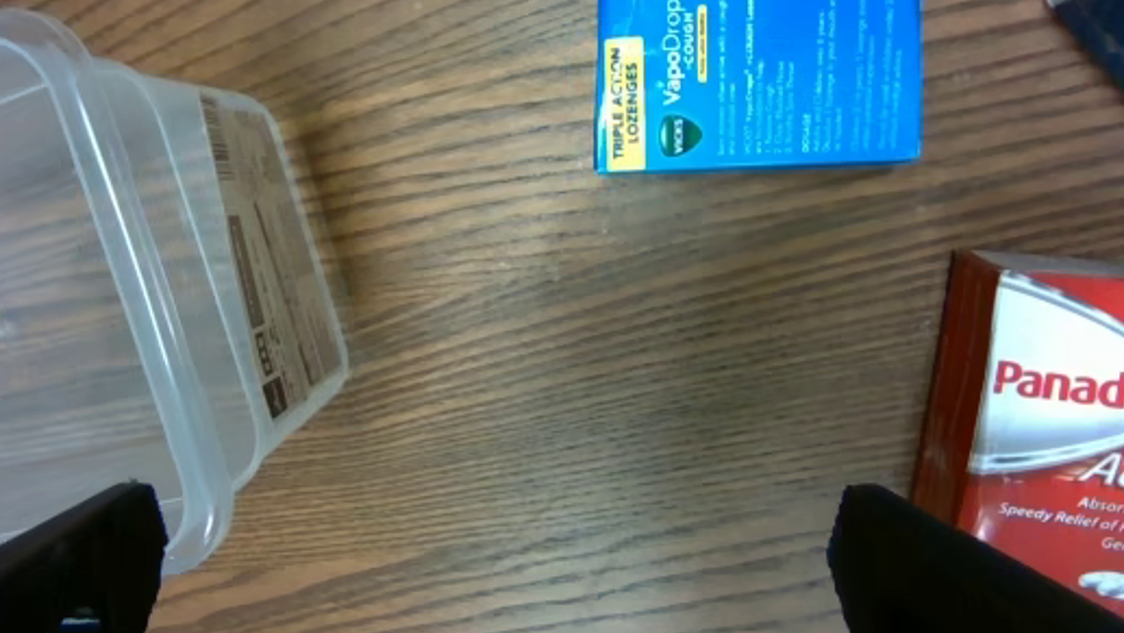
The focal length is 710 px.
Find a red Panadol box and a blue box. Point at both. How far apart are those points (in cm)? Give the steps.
Red Panadol box: at (1051, 473), depth ~ 17.6 cm
Blue box: at (762, 55), depth ~ 17.7 cm
Difference across the image ~ 12.8 cm
Depth difference = 17.7 - 17.6 = 0.1 cm
Straight-line distance = sqrt(difference across the image**2 + depth difference**2) = sqrt(12.8**2 + 0.1**2) = 12.8 cm
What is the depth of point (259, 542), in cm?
27.9
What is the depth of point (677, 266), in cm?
22.1
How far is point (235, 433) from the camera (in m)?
0.169
